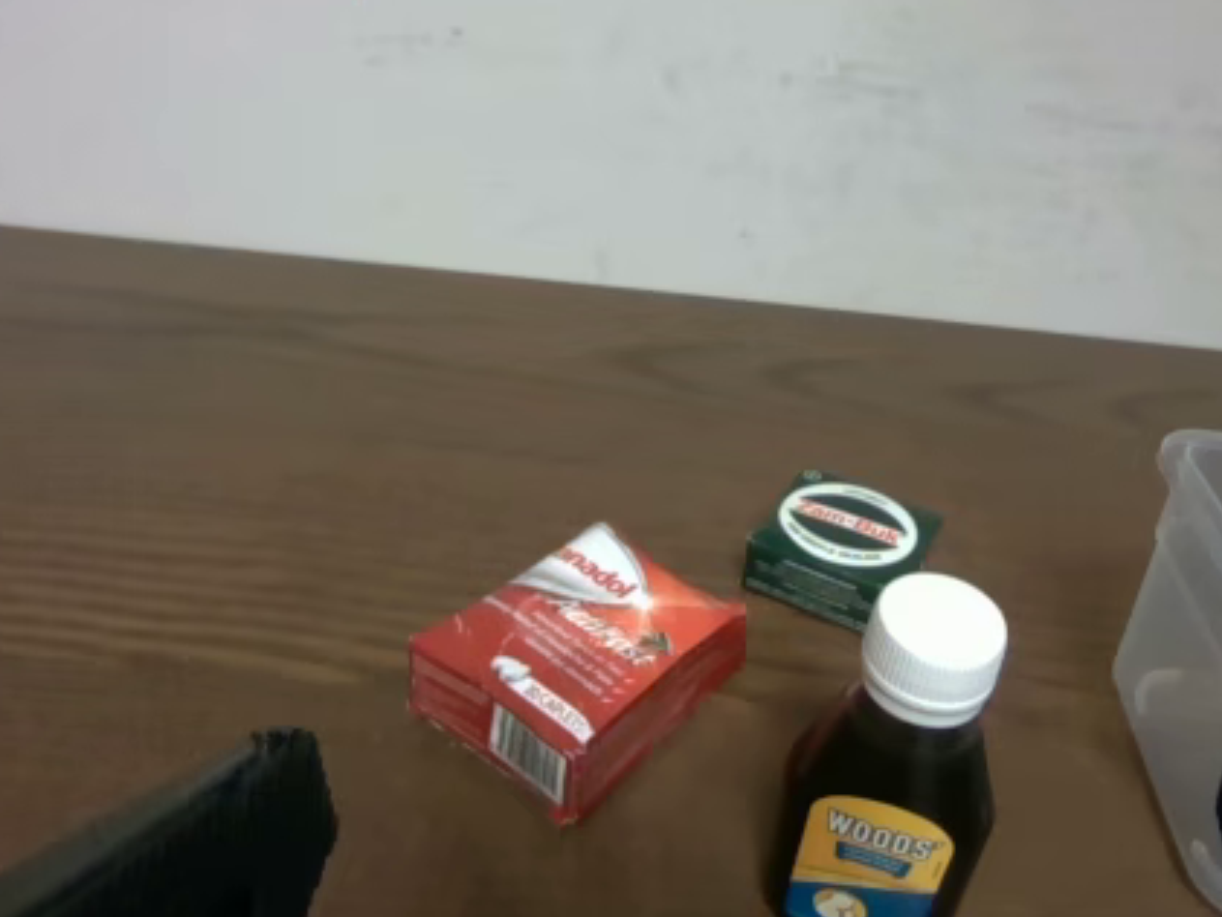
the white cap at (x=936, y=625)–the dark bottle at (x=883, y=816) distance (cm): 5
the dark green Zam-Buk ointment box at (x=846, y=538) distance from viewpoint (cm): 37
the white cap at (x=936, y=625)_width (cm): 3
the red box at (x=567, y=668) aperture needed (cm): 8
